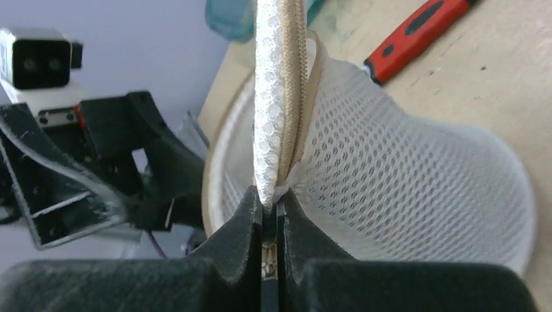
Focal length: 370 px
[request] Based on this photo, what's the distance between the spot at pixel [424, 79] and the spot at pixel [84, 19]?
(A) 39 centimetres (B) 58 centimetres
[reply] B
[request] I'd like the distance from the camera to the spot at pixel [424, 79].
(A) 19 centimetres (B) 11 centimetres (C) 32 centimetres
[reply] C
[request] Which is closer to where the photo was taken from, the spot at pixel [311, 194] or the spot at pixel [342, 11]?
(A) the spot at pixel [311, 194] (B) the spot at pixel [342, 11]
[reply] A
[request] In this picture, how far from the camera is the spot at pixel [480, 59]?
(A) 29 centimetres (B) 53 centimetres
[reply] A
[request] What distance is there between the spot at pixel [342, 11] and the spot at pixel [311, 194]?
(A) 78 centimetres (B) 166 centimetres (C) 37 centimetres (D) 17 centimetres
[reply] C
[request] Find the distance between the spot at pixel [84, 19] and the camera.
(A) 63 centimetres (B) 131 centimetres (C) 30 centimetres
[reply] A
